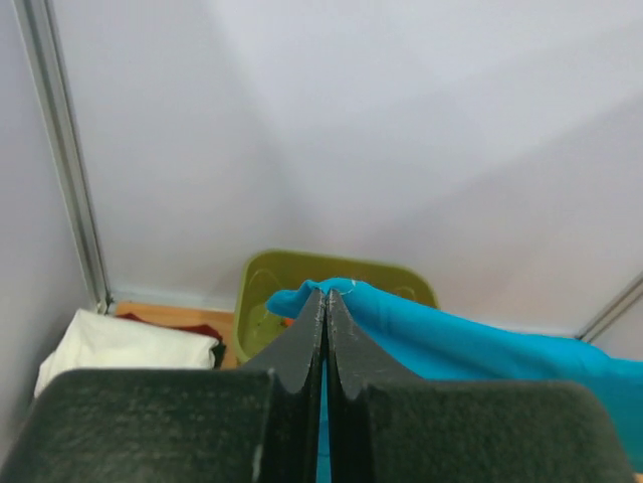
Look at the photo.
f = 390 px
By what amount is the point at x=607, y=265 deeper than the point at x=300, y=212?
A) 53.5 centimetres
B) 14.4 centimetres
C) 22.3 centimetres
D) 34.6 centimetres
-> B)
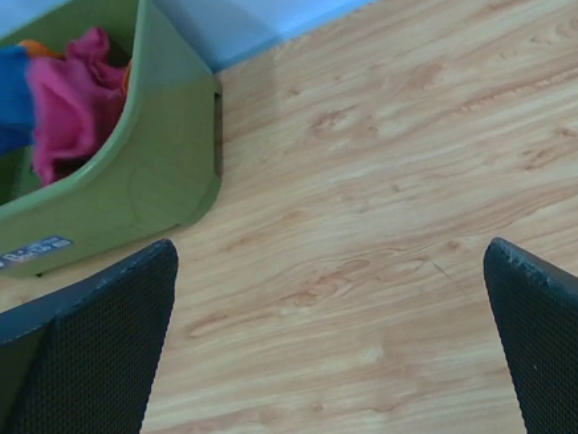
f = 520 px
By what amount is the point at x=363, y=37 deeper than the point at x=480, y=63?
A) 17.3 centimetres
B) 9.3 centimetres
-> B)
